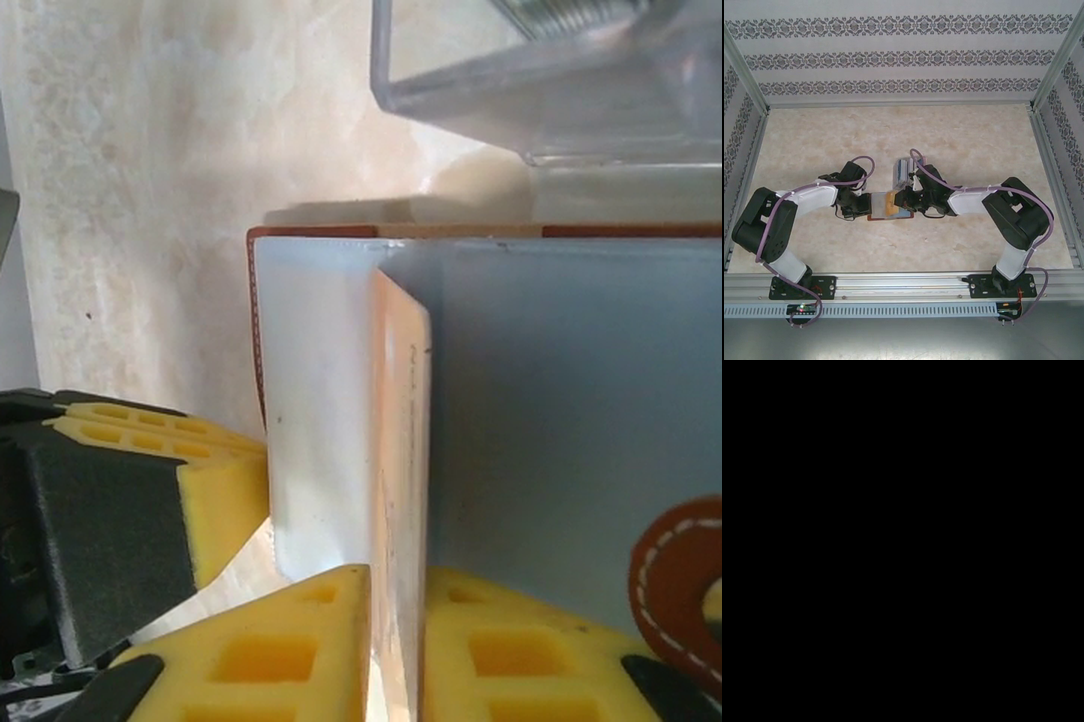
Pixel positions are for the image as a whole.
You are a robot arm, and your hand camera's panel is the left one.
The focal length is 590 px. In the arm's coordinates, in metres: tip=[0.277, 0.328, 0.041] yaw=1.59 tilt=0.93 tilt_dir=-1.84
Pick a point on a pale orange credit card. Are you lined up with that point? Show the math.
Pale orange credit card: at (401, 436)
Spot straight below the gripper: (473, 553)
Gap right in the picture: about 0.009 m (as if seen from straight overhead; perspective puts the point's pixel left of the landing spot)
Gap up in the picture: about 0.030 m
Picture right, in the arm's axes = (cos(yaw), sin(yaw)) = (cos(1.59), sin(1.59)) = (-0.019, 1.000)
Picture up, in the arm's axes = (-sin(yaw), cos(yaw)) = (-1.000, -0.019)
Move = gap right * picture right + gap up * picture up = 0.009 * (-0.019, 1.000) + 0.030 * (-1.000, -0.019) = (-0.030, 0.008) m
Goal = tip + move = (0.277, 0.328) + (-0.030, 0.008) = (0.247, 0.336) m
Distance to move = sqrt((-0.030)^2 + 0.008^2) = 0.031 m
Lined up (within 0.02 m)? 0.031 >= 0.02, so no
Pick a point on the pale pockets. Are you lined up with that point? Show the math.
Pale pockets: at (601, 392)
Spot straight below the gripper: (473, 553)
Gap right in the picture: about 0.021 m
Gap up in the picture: about 0.034 m
Picture right, in the arm's axes = (cos(yaw), sin(yaw)) = (cos(1.59), sin(1.59)) = (-0.019, 1.000)
Picture up, in the arm's axes = (-sin(yaw), cos(yaw)) = (-1.000, -0.019)
Move = gap right * picture right + gap up * picture up = 0.021 * (-0.019, 1.000) + 0.034 * (-1.000, -0.019) = (-0.034, 0.020) m
Goal = tip + move = (0.277, 0.328) + (-0.034, 0.020) = (0.243, 0.348) m
Distance to move = sqrt((-0.034)^2 + 0.020^2) = 0.039 m
Lined up (within 0.02 m)? 0.039 >= 0.02, so no
